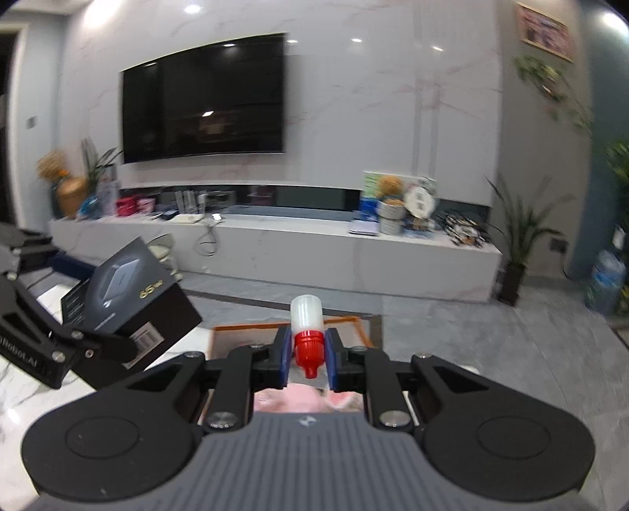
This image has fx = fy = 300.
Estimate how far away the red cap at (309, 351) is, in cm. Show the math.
Physical size ~ 2.3 cm
Edges: (309, 330), (310, 378)
Size in pixels = sqrt((310 - 309)**2 + (378 - 330)**2) = 48 px
Depth = focal length * physical size / size in pixels = 300 * 2.3 / 48 = 14.4 cm
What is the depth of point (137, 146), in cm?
164.7
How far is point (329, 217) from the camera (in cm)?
172.1
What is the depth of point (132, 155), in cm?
168.0
